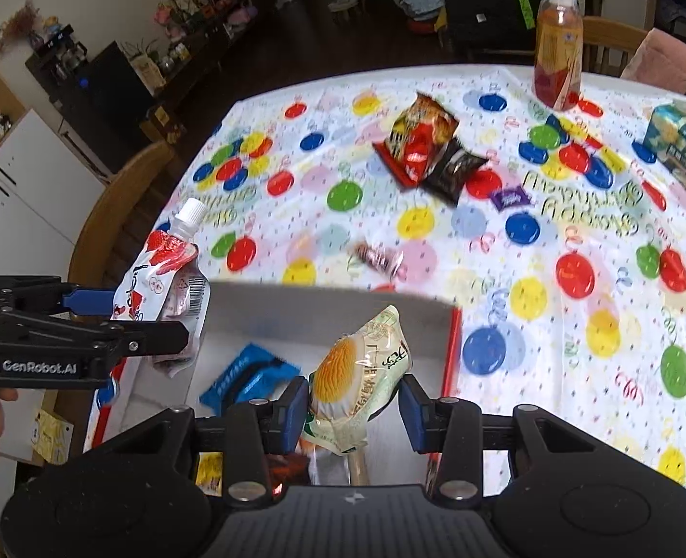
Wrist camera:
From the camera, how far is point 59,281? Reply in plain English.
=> The range from the camera to point 59,281 is 7.3 inches.
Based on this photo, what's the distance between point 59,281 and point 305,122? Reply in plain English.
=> Point 59,281 and point 305,122 are 17.7 inches apart.
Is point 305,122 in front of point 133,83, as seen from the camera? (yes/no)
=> Yes.
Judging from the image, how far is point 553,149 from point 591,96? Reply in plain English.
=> Between point 553,149 and point 591,96, the distance is 7.0 inches.
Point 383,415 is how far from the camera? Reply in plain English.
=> By my estimate, point 383,415 is 11.4 inches from the camera.
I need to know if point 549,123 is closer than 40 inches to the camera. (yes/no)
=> Yes.
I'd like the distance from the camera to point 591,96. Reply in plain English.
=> The camera is separated from point 591,96 by 16.1 inches.
